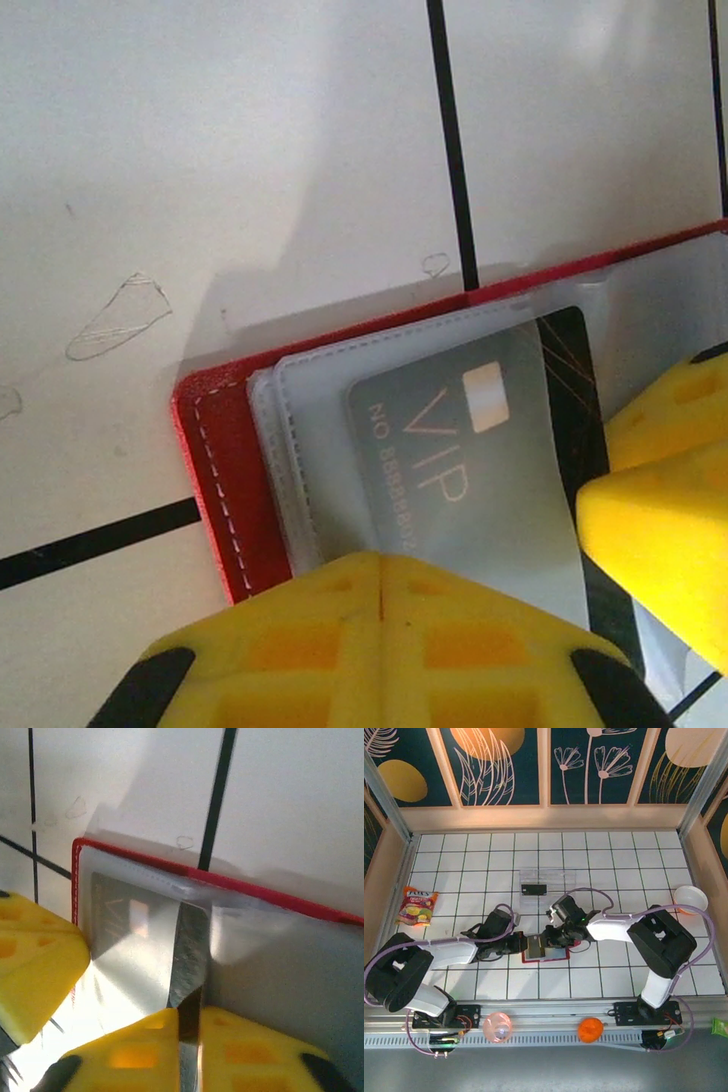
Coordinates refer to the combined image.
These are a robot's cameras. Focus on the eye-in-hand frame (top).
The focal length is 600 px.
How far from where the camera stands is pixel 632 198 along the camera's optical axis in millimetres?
144

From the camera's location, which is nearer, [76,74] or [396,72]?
[76,74]

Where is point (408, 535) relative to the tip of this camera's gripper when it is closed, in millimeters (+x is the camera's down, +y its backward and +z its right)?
(-6, -5, 6)

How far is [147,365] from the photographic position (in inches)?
3.32

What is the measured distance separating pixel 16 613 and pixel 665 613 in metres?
0.101

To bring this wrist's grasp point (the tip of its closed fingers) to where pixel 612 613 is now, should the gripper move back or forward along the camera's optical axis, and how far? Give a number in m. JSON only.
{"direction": "forward", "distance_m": 0.031}

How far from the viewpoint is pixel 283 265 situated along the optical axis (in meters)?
0.095

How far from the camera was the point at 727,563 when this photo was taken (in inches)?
3.47

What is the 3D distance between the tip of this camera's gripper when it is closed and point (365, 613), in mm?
22

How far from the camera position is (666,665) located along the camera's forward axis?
0.138 meters

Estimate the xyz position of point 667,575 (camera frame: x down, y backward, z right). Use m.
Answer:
(0.035, -0.100, 0.051)

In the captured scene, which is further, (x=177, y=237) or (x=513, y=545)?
(x=513, y=545)

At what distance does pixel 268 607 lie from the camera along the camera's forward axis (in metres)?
0.074

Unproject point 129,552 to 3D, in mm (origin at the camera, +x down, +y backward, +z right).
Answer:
(27, -84, -33)

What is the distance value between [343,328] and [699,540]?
65mm

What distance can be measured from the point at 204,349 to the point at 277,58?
0.154 ft

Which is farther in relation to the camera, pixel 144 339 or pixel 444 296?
pixel 444 296

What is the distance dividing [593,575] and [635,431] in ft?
0.100

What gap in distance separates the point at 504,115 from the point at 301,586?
0.096 meters

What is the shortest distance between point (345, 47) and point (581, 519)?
96mm

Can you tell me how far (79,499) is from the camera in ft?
0.263

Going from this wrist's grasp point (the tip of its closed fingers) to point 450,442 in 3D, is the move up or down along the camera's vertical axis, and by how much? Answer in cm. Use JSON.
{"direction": "up", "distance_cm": 2.1}

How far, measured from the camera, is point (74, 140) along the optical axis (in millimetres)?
79

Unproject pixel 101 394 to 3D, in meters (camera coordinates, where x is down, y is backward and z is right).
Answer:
(0.004, -0.081, -0.036)

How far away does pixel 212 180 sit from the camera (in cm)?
8.9
